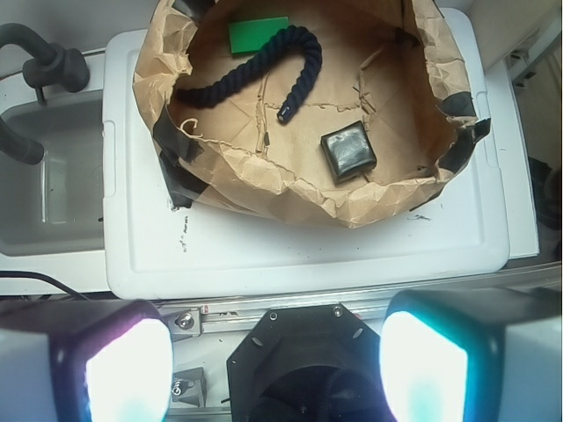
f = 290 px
Compute the depth of the point at pixel <290, 255> in camera coordinates. Report lengths in inches. Answer in a sentence.
Answer:
I'd estimate 11.5 inches.
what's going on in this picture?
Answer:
a gripper is over a white surface where an open brown paper bag holds a dark rope, a green block and a small dark square item, with a sink off to the left.
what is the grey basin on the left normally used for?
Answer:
washing things
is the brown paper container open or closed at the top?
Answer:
open
For this image, is the point at pixel <347, 153> less than 21 inches away from the camera?
Answer:
Yes.
